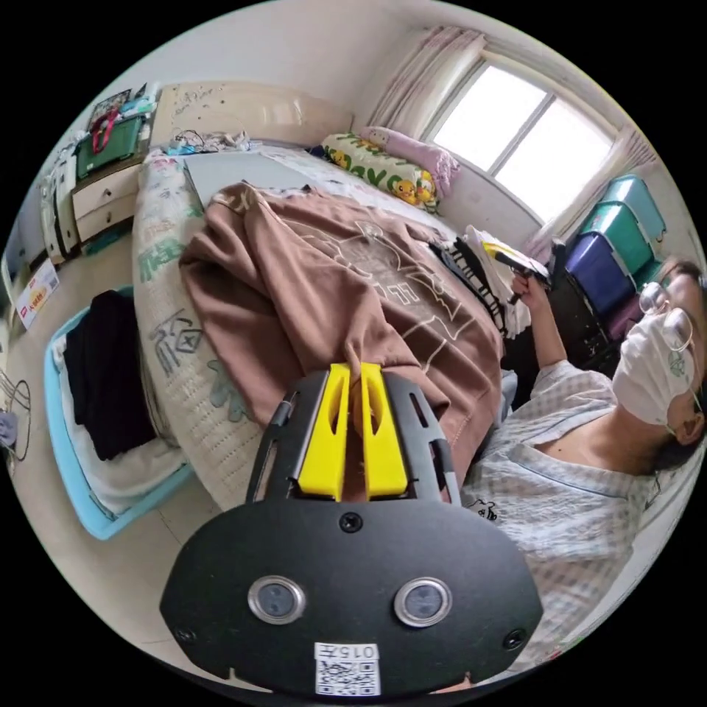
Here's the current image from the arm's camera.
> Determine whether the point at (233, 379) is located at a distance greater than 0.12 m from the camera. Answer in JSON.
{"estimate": true}
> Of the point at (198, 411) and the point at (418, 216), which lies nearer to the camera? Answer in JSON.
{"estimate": "point at (198, 411)"}
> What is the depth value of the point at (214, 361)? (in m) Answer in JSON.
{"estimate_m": 0.195}
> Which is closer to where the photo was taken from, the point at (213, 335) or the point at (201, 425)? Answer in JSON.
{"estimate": "point at (201, 425)"}
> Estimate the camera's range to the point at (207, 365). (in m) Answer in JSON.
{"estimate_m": 0.192}
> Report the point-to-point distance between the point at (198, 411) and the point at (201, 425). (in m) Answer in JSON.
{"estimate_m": 0.015}
